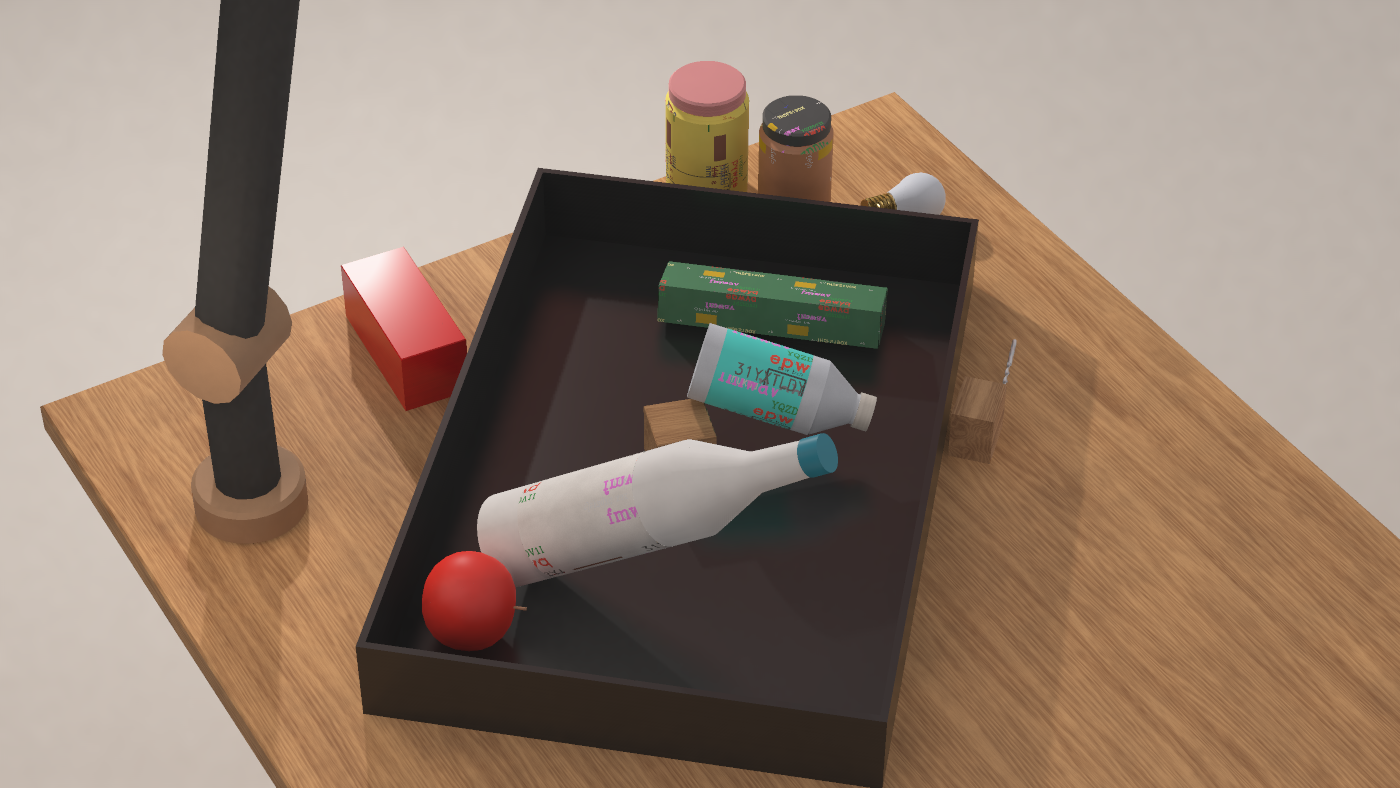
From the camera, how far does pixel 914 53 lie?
3.869m

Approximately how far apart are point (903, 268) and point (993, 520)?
0.315 metres

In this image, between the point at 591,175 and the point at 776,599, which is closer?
the point at 776,599

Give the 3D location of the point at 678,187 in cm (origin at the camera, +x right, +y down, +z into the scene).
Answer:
(-1.9, -18.5, 250.0)

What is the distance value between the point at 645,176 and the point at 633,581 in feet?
4.888

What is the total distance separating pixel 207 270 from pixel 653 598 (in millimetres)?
438

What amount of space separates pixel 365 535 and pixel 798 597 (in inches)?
14.12

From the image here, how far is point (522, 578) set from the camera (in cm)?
219.4

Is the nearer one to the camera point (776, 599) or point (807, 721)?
point (807, 721)

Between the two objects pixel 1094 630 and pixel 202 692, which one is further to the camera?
pixel 202 692

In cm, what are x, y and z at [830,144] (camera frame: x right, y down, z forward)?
(11.8, -22.5, 252.0)

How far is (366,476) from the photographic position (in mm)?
2328

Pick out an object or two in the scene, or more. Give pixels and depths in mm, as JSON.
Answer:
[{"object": "bottle", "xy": [637, 504], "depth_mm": 2112}]

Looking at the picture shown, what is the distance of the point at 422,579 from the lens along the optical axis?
7.331 ft

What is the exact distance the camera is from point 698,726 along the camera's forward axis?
206.9 cm

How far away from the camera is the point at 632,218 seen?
2.532m

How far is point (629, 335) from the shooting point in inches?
96.80

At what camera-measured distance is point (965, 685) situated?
7.072 ft
